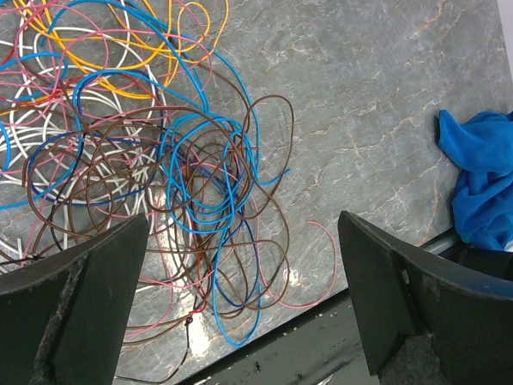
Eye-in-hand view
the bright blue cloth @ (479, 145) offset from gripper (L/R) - Right: 312 millimetres.
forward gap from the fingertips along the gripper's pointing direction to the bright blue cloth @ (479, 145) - 235 millimetres.
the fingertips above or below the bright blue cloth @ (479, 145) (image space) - Below.
